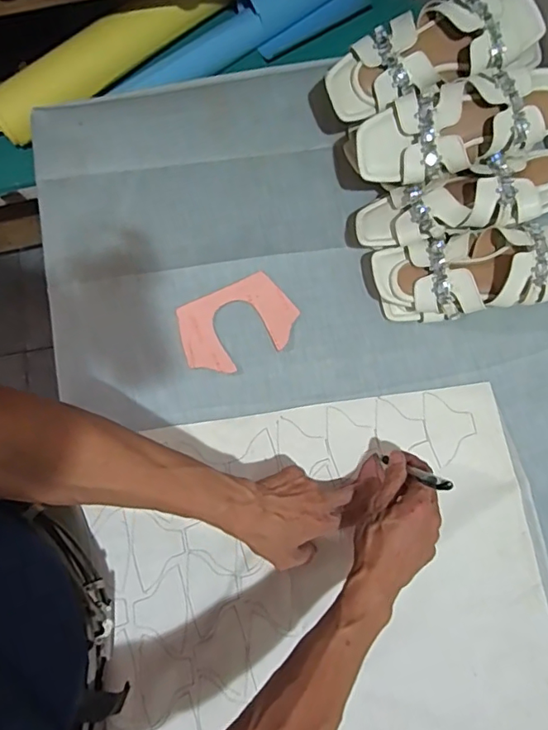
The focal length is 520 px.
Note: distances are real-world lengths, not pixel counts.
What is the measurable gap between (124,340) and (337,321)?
0.269 m

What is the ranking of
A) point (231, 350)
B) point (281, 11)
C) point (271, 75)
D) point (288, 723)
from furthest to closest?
point (281, 11) > point (271, 75) > point (231, 350) > point (288, 723)

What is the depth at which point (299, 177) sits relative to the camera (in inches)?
28.21

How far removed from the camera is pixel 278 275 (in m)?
0.685

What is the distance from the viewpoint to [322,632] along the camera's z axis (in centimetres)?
42.9

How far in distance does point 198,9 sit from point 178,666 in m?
0.984

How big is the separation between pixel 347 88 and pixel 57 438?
51.9cm

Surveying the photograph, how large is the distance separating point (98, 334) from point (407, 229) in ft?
1.295

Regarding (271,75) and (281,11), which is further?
(281,11)

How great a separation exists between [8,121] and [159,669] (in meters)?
0.813

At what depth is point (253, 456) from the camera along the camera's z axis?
63.1 cm

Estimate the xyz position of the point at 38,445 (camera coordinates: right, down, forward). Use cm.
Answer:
(-15.3, 5.3, 34.9)

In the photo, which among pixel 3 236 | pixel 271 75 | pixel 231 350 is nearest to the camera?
pixel 231 350

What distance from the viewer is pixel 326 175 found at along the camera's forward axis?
713mm

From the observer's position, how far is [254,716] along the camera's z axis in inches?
14.87

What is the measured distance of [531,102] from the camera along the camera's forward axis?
58.9 cm

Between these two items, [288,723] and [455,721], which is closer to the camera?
[288,723]

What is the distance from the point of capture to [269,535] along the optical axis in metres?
0.519

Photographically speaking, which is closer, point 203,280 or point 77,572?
point 77,572

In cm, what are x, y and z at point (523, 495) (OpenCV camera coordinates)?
(29.7, 15.5, 60.3)

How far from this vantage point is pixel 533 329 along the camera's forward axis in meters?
0.648

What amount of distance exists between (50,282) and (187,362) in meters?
0.207

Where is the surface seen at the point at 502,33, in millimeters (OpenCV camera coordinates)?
(262, -380, 592)
